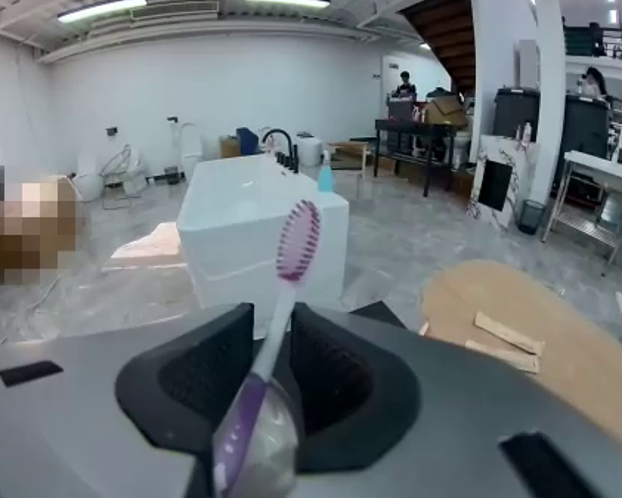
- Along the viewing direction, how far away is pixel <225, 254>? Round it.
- 0.9 metres from the camera.
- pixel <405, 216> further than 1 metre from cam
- Yep
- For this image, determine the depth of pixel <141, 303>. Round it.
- I'd say 1.1 metres.
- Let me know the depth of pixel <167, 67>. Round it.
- 2.4 metres or so.
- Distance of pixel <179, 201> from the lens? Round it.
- About 2.5 metres.
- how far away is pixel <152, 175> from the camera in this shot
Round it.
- About 3.3 metres from the camera.
